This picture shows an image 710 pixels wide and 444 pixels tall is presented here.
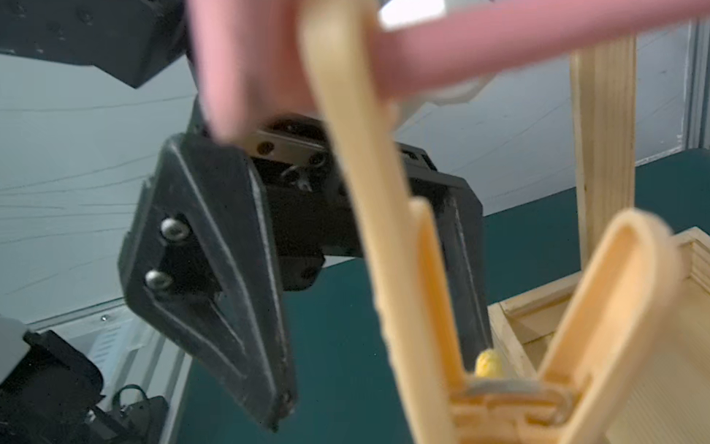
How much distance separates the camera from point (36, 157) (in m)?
0.686

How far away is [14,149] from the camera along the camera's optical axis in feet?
2.235

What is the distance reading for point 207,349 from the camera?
0.542 ft

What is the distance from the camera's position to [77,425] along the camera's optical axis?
430 millimetres

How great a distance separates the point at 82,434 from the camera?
44.6 cm

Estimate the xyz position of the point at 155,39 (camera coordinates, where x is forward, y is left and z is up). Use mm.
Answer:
(231, 75, 67)

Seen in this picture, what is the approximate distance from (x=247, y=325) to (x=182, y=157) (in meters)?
0.050

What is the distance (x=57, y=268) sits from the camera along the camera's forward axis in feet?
2.462

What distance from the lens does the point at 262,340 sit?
144 mm

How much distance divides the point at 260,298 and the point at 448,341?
0.261 feet

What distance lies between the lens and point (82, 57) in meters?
0.240

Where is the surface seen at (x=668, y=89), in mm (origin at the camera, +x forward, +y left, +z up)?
(642, -453, 183)

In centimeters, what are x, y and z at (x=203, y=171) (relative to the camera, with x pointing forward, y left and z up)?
(16.2, 4.1, 1.3)

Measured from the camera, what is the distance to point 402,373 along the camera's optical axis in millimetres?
69
